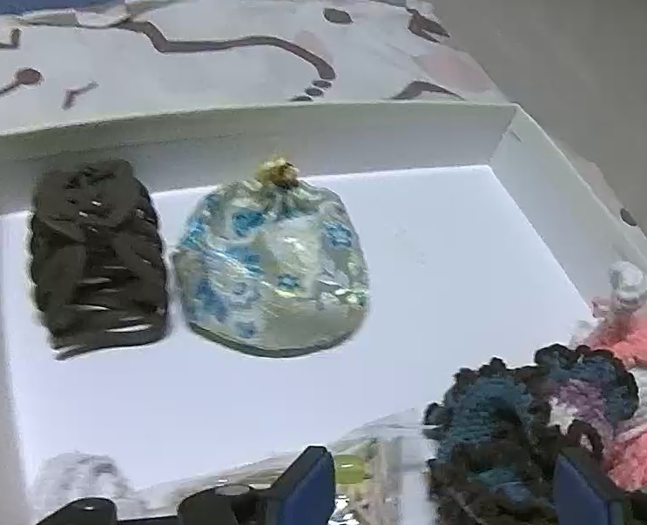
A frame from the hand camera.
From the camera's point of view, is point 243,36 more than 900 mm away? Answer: No
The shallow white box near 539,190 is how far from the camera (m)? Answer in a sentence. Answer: The camera is separated from the shallow white box near 539,190 by 0.378 m.
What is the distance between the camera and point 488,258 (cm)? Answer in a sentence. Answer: From the viewpoint of this photo, point 488,258 is 35.6 cm away.
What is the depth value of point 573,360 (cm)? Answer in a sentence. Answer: Point 573,360 sits 23.4 cm from the camera.
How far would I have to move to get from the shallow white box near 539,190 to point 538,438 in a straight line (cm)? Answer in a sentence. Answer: A straight line from the shallow white box near 539,190 to point 538,438 would be 20.2 cm long.
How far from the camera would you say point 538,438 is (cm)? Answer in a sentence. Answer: The distance between the lens and point 538,438 is 21.6 cm.
